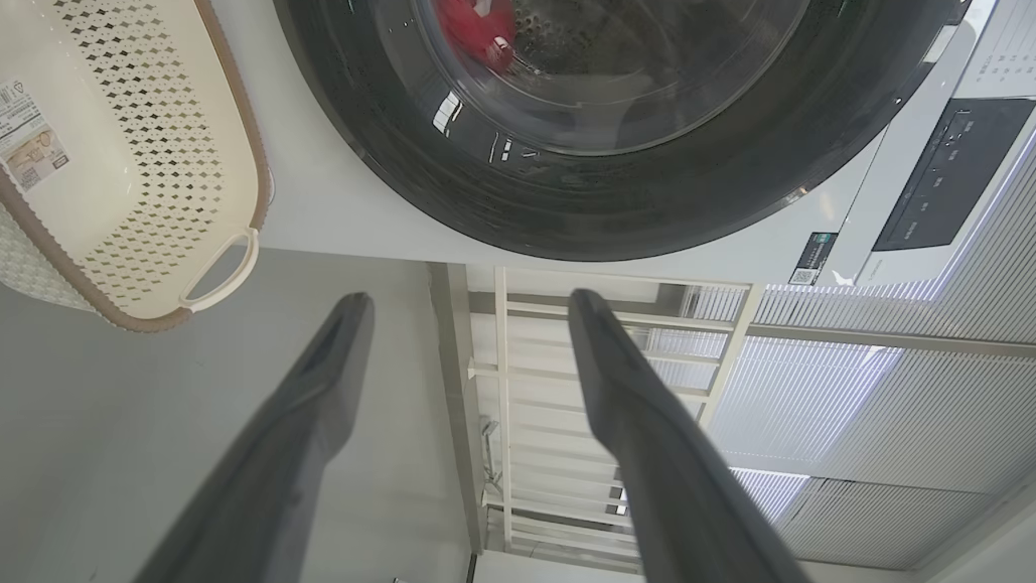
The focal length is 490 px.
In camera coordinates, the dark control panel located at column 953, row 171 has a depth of 16.0 in.
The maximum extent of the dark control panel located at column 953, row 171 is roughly 5.8 in.
